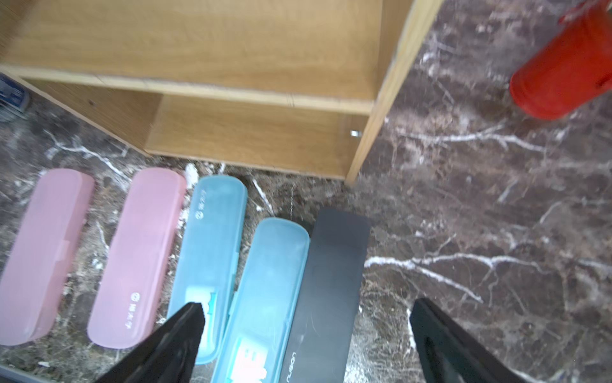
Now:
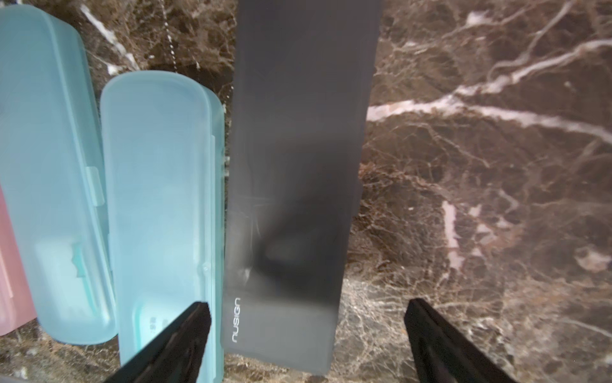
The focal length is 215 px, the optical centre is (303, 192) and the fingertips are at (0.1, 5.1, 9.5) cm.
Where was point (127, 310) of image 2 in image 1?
[231, 342]
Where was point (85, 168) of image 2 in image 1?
[235, 252]
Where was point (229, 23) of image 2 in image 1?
[320, 206]
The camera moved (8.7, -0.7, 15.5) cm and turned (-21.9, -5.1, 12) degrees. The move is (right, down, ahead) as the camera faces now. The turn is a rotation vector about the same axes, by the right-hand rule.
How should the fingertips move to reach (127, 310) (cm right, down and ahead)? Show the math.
Match in image 1: (231, 342)
Lens distortion: small
Corrected for the turn = (231, 342) rotated by (21.9, 5.1, -12) degrees = (281, 248)
Disparity in x = 281 - 127 = 154 px
Pixels from centre = 281 - 303 = -22 px
Depth = (focal length * move right - pixels from centre * move ahead) / disparity = (215 * 8.7 - (-22) * 15.5) / 154 = (1870.5 - (-341)) / 154 = 2211.5 / 154 = 14.4 cm
Right of the camera: about -11.8 cm
Down from the camera: about 7.4 cm
From the fingertips = (right, down, depth) - fingertips = (-11.8, 7.4, 14.4) - (0.1, 5.1, 9.5) = (-11.9, 2.3, 4.9) cm
Between the fingers? no
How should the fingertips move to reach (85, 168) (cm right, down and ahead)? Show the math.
Match in image 1: (235, 252)
Lens distortion: small
Corrected for the turn = (235, 252) rotated by (21.9, 5.1, -12) degrees = (263, 178)
Disparity in x = 263 - 85 = 178 px
Pixels from centre = 263 - 303 = -40 px
Depth = (focal length * move right - pixels from centre * move ahead) / disparity = (215 * 8.7 - (-40) * 15.5) / 178 = (1870.5 - (-620)) / 178 = 2490.5 / 178 = 14.0 cm
Right of the camera = (x - centre x) * depth / focal length = (85 - 303) * 14.0 / 215 = -14.2 cm
Down from the camera = (y - centre y) * depth / focal length = (168 - 192) * 14.0 / 215 = -1.6 cm
From the fingertips = (right, down, depth) - fingertips = (-14.2, -1.6, 14.0) - (0.1, 5.1, 9.5) = (-14.3, -6.7, 4.5) cm
Between the fingers? no
